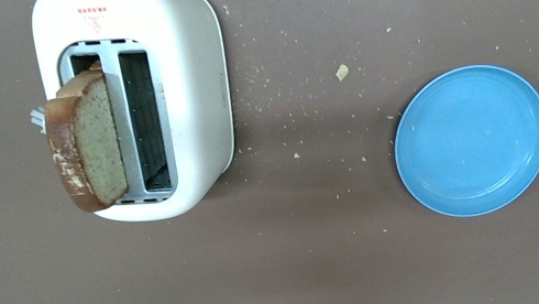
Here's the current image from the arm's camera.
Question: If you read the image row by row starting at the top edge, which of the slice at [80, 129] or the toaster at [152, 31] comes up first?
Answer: the toaster

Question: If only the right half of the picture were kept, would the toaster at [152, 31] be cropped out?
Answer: yes

